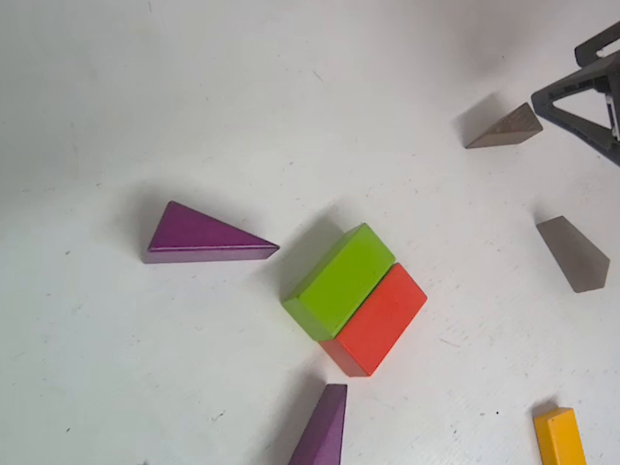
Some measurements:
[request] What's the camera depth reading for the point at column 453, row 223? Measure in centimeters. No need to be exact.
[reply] 35
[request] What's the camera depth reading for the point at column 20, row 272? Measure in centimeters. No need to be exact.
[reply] 26
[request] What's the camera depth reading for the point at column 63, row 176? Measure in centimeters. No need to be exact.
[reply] 28
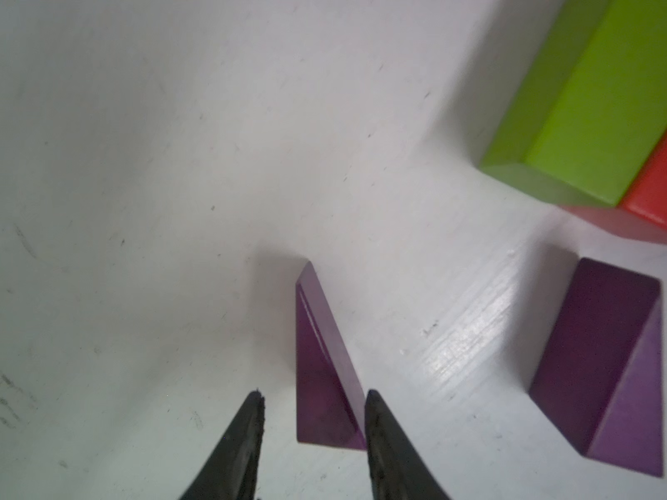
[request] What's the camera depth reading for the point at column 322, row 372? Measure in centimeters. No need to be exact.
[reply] 10
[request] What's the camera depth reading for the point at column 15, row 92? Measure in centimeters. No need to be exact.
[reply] 12
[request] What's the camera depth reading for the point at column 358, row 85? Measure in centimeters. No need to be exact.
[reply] 11
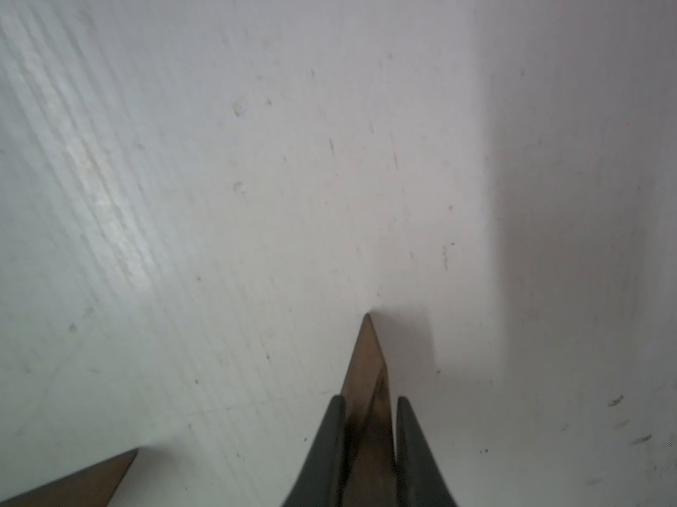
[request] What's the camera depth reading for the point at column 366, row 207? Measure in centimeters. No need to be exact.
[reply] 10
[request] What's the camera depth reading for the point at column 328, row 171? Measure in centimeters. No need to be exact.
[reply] 9
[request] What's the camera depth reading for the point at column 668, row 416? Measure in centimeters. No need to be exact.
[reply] 15
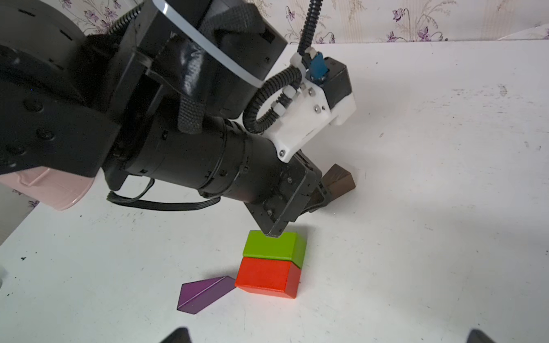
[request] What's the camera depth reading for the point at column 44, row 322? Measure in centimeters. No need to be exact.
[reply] 43
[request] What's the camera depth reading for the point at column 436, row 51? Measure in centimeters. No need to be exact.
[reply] 40
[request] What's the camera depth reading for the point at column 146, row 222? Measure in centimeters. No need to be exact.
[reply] 46
